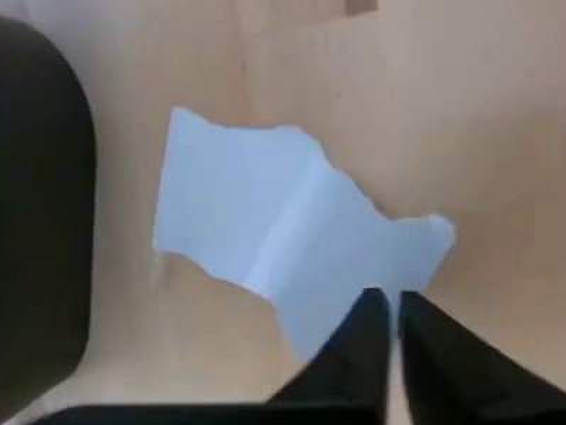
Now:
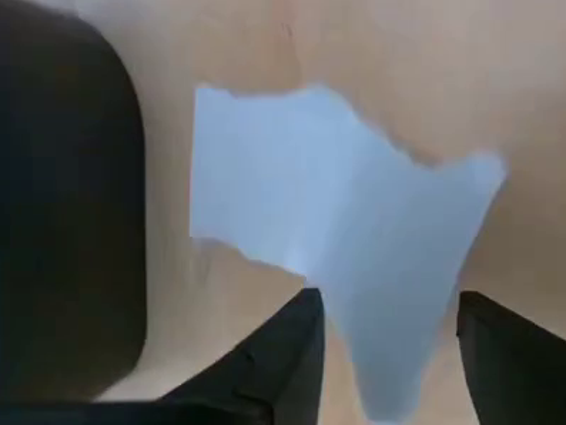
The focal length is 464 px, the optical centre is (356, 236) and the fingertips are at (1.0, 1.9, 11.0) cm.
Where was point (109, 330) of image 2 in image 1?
[51, 336]
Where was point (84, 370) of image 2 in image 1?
[27, 376]
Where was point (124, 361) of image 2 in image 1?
[66, 367]
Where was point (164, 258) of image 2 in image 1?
[114, 266]
